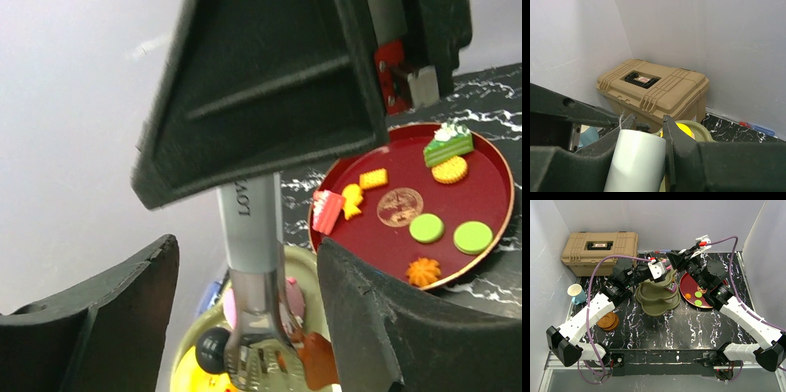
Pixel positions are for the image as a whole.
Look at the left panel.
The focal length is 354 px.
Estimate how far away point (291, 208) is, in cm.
70.7
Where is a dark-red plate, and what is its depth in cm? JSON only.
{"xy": [484, 181], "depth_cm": 49.4}
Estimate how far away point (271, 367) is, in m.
0.174
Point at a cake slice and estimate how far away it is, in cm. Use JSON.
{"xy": [447, 147], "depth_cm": 52.0}
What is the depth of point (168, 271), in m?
0.126
